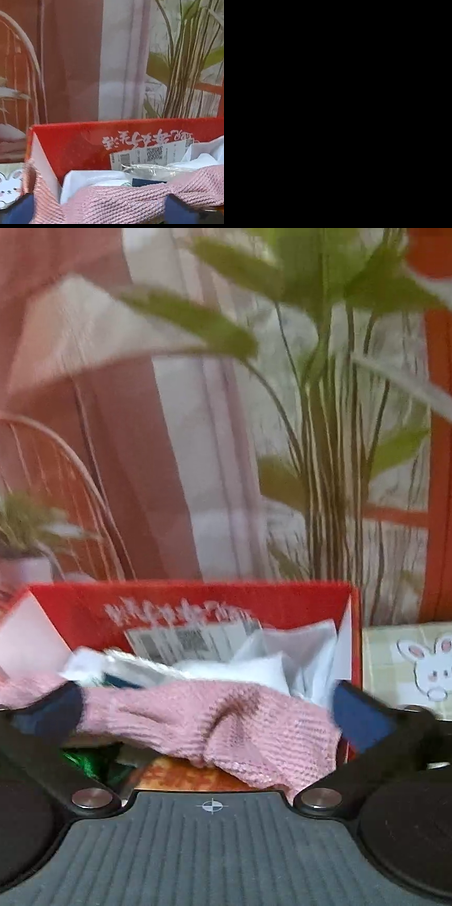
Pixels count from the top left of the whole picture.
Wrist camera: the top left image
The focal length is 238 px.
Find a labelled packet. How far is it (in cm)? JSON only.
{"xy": [143, 155], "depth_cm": 33.8}
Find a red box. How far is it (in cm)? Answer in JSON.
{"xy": [78, 144], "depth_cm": 31.6}
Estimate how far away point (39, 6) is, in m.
0.352
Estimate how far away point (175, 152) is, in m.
0.342
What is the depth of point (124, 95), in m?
0.478
